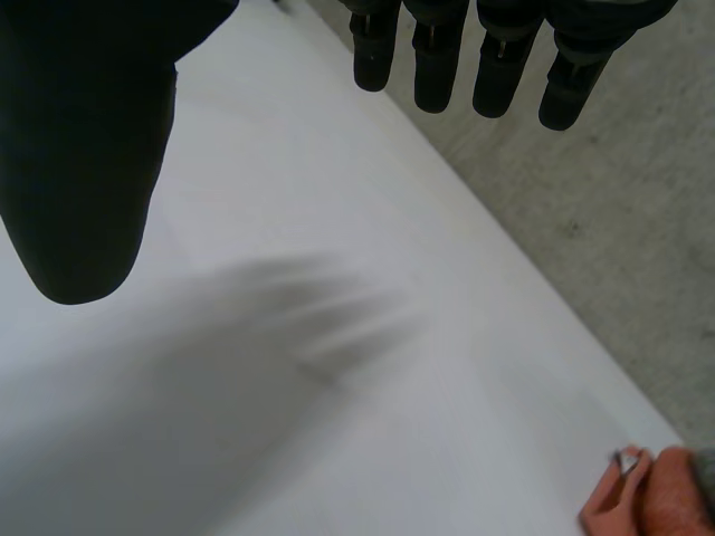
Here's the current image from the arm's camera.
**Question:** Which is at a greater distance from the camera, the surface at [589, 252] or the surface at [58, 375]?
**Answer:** surface at [589, 252]

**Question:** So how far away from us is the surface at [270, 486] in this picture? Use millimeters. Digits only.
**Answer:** 175

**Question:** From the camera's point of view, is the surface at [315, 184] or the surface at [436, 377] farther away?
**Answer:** surface at [315, 184]

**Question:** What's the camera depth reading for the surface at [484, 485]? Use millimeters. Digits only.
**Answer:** 254

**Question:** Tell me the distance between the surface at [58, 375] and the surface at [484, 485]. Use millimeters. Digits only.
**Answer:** 224

